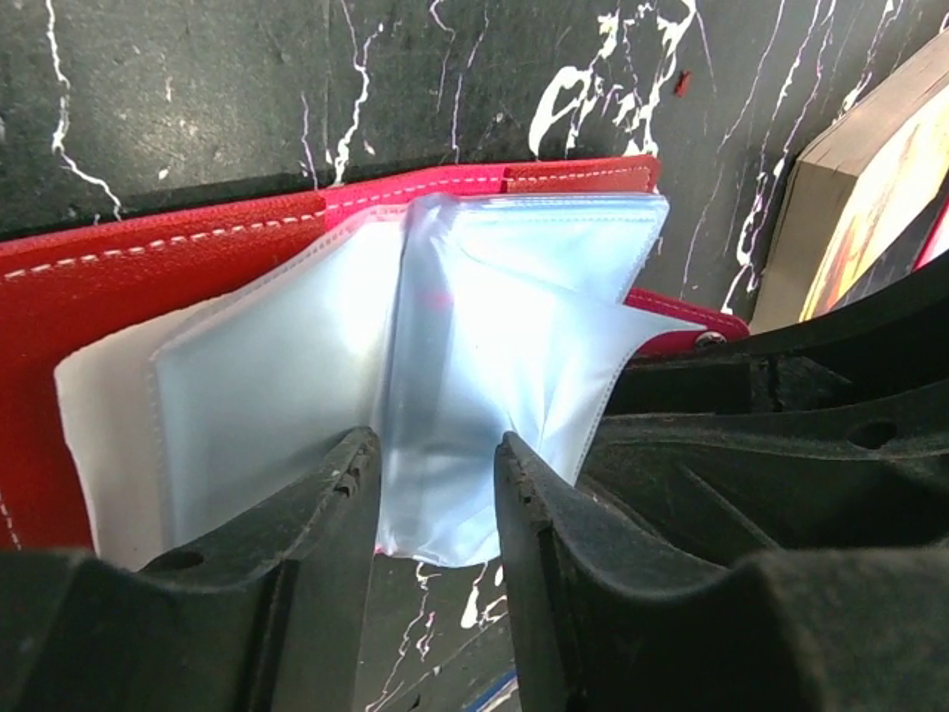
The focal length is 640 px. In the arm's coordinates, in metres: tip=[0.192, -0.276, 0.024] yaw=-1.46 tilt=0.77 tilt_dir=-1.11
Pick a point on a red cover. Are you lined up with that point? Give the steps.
Red cover: at (6, 304)
Going straight down, the gripper lands at: (431, 438)
Error right in the picture: about -0.067 m
Error up in the picture: about 0.060 m
Picture right, in the arm's axes = (cos(yaw), sin(yaw)) = (cos(-1.46), sin(-1.46)) = (0.111, -0.994)
Picture up, in the arm's axes = (-sin(yaw), cos(yaw)) = (0.994, 0.111)
Move = error right * picture right + error up * picture up = -0.067 * (0.111, -0.994) + 0.060 * (0.994, 0.111) = (0.052, 0.073) m
New position = tip + move = (0.192, -0.276) + (0.052, 0.073) = (0.244, -0.203) m
Distance to move = sqrt(0.052^2 + 0.073^2) = 0.090 m
Lined up (within 0.02 m)? 0.090 >= 0.02, so no
